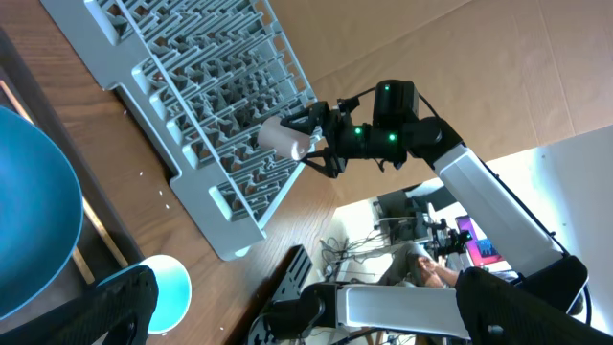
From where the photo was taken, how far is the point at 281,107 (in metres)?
0.835

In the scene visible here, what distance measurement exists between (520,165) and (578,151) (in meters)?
0.477

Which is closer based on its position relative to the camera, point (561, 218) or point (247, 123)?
point (247, 123)

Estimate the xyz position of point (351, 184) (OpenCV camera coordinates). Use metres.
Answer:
(0.140, 0.038, 1.034)

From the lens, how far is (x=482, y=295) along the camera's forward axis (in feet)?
0.275

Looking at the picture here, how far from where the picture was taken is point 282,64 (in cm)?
82.7

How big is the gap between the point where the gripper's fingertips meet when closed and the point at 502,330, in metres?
0.053

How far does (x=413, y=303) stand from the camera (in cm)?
42.8

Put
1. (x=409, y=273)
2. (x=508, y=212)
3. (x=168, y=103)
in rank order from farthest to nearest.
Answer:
(x=409, y=273), (x=168, y=103), (x=508, y=212)

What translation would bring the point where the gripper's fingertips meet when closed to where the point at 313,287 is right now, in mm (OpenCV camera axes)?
(9, 153, 413)

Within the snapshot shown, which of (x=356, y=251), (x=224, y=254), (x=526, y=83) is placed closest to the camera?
(x=224, y=254)

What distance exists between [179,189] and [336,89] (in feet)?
1.971

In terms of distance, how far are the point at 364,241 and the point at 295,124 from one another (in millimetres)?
2931

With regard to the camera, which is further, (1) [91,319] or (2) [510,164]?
(2) [510,164]

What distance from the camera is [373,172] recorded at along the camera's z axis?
3.291ft

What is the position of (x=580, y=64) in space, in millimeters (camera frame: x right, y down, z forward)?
(641, -255, 725)

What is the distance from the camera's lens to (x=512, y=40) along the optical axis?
75.0 cm

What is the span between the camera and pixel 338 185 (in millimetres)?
1048

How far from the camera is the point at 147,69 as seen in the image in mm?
409

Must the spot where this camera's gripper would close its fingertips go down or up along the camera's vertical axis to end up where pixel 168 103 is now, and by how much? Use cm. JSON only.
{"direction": "up", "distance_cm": 12.8}

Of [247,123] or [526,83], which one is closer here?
[247,123]

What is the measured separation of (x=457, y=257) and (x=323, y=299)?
7.181 feet

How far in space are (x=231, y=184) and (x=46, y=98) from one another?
239 mm

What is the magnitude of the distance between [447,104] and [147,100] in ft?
2.427

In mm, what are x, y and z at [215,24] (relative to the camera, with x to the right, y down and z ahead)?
(-196, -313, 651)

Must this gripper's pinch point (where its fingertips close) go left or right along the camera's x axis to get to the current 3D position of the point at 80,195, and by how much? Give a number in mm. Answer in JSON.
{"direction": "left", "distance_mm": 231}

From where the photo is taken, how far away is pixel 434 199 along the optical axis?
3450mm
